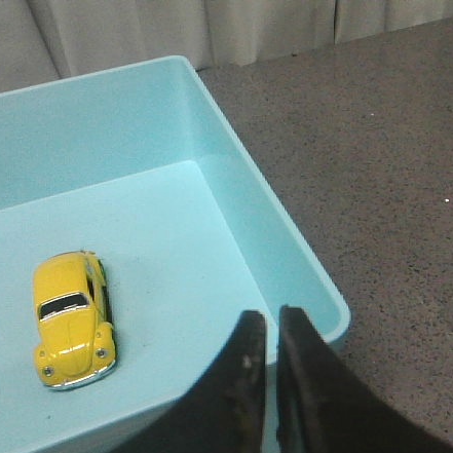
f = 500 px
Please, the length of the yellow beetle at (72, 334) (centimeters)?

That's around 8.9 cm.

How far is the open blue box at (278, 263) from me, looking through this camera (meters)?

0.289 m or so.

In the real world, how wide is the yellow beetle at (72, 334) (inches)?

The yellow beetle at (72, 334): about 1.8 in.

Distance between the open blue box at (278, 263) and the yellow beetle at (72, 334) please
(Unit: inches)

Straight line: 5.2 in.

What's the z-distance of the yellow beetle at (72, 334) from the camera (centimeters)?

The depth is 30.6 cm.

